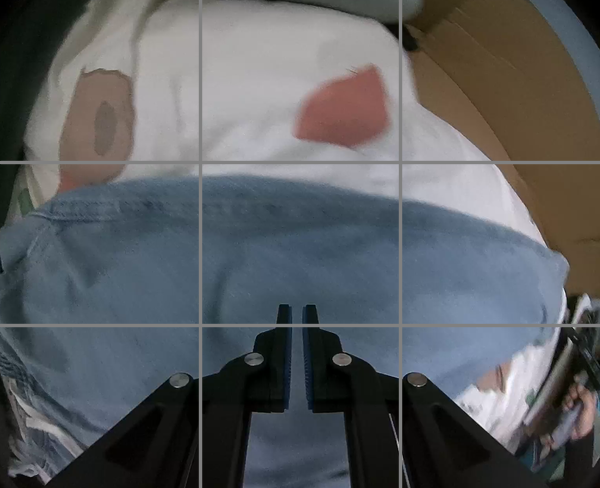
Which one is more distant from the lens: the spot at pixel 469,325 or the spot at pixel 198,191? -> spot at pixel 469,325
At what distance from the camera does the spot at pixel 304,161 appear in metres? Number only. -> 0.158
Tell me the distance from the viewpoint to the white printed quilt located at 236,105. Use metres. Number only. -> 0.138
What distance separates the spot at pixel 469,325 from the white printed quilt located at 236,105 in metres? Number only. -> 0.261
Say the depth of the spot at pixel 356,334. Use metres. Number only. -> 0.155
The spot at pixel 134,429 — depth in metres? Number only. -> 0.039
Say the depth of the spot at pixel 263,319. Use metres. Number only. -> 0.152
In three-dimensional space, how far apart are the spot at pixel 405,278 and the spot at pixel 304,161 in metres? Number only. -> 0.112
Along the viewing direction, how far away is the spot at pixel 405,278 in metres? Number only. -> 0.167
